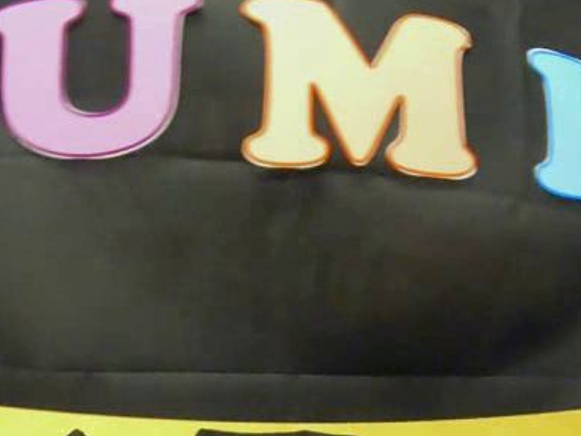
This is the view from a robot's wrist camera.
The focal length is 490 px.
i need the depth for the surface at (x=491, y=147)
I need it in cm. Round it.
66
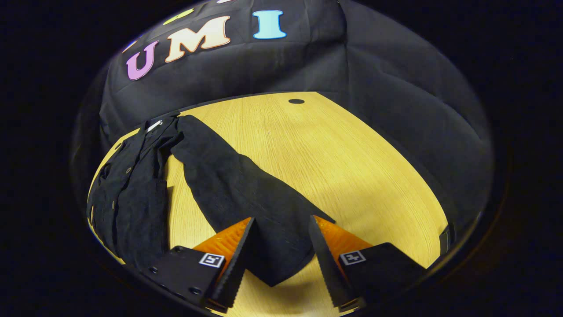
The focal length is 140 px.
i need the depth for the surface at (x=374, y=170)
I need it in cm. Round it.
19
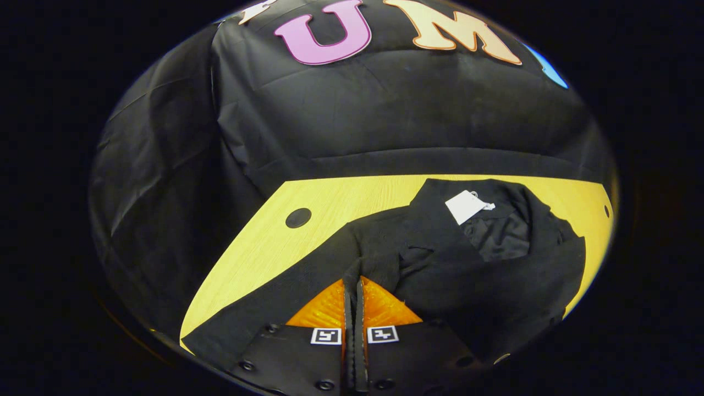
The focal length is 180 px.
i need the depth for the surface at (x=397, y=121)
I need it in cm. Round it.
43
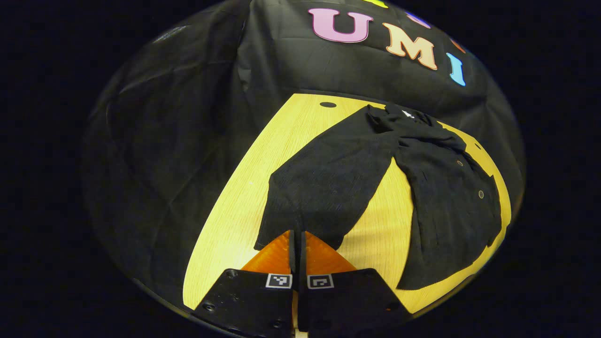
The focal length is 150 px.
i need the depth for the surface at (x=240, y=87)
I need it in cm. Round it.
56
